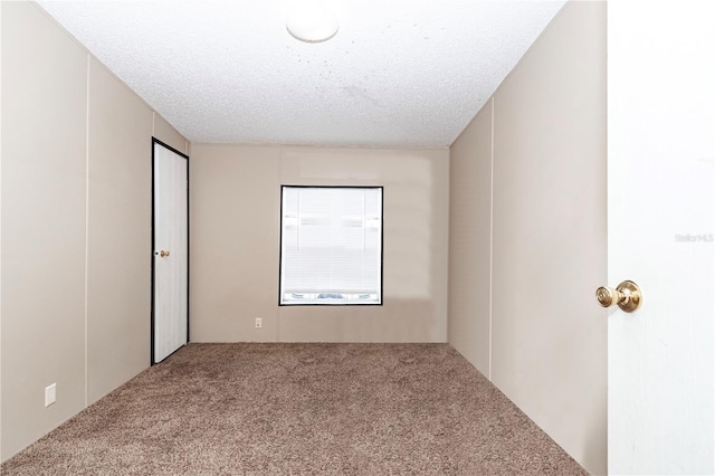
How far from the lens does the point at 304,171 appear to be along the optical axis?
5.07 meters

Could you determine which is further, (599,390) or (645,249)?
(599,390)

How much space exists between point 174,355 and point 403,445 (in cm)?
300

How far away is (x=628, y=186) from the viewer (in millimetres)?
988

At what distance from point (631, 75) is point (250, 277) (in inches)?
182

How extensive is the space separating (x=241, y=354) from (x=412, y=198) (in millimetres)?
2734

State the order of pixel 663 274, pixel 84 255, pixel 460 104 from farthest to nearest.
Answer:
pixel 460 104 → pixel 84 255 → pixel 663 274

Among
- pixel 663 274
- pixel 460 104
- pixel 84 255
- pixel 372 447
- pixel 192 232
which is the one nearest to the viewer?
pixel 663 274

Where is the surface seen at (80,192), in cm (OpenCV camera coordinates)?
(-185, -30, 271)

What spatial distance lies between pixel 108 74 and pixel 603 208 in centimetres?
339

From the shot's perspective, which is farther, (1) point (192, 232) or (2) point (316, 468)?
(1) point (192, 232)

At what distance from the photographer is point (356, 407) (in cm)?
286

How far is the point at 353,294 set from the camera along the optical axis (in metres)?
5.17

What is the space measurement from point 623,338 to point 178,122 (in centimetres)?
434

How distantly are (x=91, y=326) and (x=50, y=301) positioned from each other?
1.64 ft

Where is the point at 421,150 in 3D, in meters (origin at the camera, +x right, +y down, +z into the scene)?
(0.81, -1.11, 5.14)

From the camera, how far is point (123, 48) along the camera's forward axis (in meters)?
2.70

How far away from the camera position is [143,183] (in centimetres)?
367

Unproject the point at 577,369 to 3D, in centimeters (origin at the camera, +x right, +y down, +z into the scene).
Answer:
(113, 68, 209)

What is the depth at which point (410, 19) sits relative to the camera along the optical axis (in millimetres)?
2342

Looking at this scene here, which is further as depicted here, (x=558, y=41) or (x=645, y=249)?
(x=558, y=41)

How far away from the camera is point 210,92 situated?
342 cm

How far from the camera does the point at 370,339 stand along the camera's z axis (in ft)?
16.6
